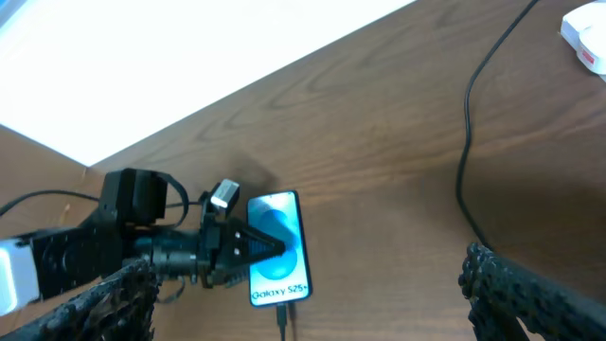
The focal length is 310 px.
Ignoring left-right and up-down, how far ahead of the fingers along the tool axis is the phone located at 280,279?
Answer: 22.8 cm
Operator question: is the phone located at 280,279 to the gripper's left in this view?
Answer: yes
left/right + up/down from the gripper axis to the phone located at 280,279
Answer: left by 2.6 cm and down by 22.2 cm
